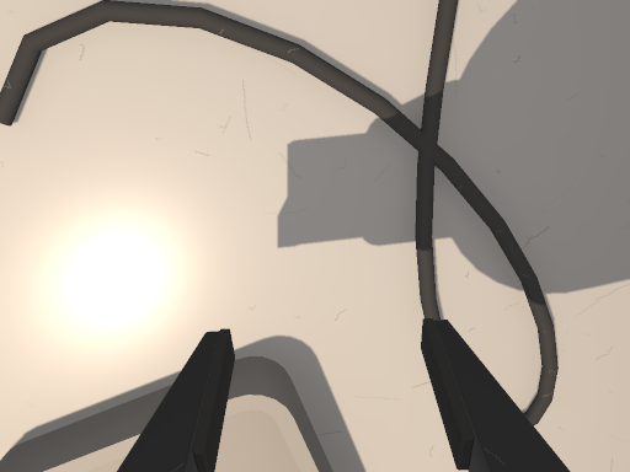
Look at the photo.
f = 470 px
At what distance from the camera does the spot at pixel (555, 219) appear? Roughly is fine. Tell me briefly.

Looks like 6in.

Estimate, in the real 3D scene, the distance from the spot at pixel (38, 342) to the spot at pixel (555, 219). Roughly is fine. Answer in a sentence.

It's about 7in.

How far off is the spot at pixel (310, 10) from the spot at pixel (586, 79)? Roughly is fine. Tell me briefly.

Approximately 3in.

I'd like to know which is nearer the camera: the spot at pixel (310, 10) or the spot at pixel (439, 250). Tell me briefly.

Going with the spot at pixel (310, 10).

